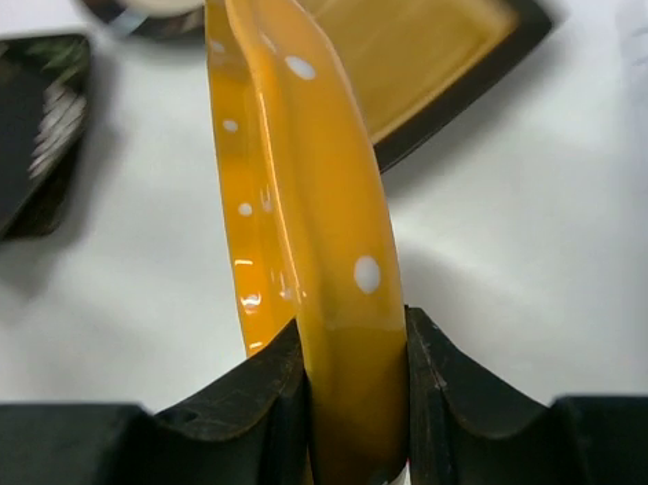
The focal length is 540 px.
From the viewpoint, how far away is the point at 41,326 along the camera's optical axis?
1.515 feet

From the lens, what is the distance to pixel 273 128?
11.0 centimetres

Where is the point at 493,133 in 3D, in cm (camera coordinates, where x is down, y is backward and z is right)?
(-7.8, -38.3, 12.2)

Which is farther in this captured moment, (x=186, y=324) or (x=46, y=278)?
(x=46, y=278)

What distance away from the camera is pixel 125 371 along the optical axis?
16.85 inches

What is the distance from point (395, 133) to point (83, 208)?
0.281 metres

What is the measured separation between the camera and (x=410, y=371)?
0.110 m

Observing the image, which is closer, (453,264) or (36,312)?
(453,264)

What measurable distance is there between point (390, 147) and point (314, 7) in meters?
0.148

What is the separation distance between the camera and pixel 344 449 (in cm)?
10.7

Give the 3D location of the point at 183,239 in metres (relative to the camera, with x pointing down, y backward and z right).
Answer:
(-0.002, -0.440, -0.111)

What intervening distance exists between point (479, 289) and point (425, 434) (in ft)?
0.960

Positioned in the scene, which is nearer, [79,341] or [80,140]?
[79,341]

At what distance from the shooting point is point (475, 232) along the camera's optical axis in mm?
371

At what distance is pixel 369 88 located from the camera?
0.396 m

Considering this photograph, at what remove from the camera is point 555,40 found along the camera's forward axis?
384mm

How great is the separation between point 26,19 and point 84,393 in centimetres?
37.7

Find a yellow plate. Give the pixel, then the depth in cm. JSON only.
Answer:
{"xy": [299, 187], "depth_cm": 10.8}
